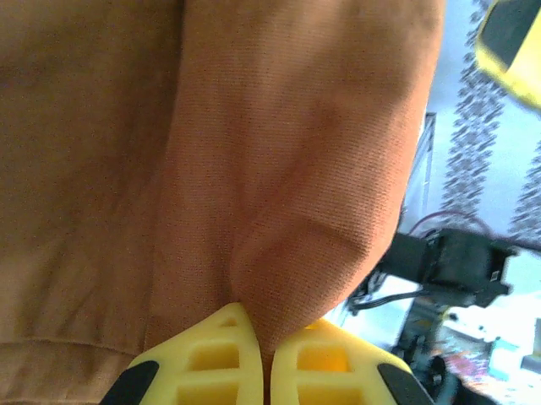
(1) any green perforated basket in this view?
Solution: No, none in view.
(2) Is the gap between the camera and point <304, 104> smaller than 200 millimeters? (yes/no)
Solution: yes
(3) How much farther from the viewer is point <166, 93> than point <43, 98>?
Solution: 35 millimeters
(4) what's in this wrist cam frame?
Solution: Yellow gripper fingers at a fold of brown-orange fabric, with black robot hardware and a blurry bright room in the background.
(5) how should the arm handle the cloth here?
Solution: Keep a gentle but firm pinch on the fold and move slowly so the fabric doesn't slip or snag.
(6) Camera-to-point at <288, 168> range?
Solution: 89 millimeters
(7) From this vantage point, how far off is point <94, 299>?
Solution: 125 millimeters
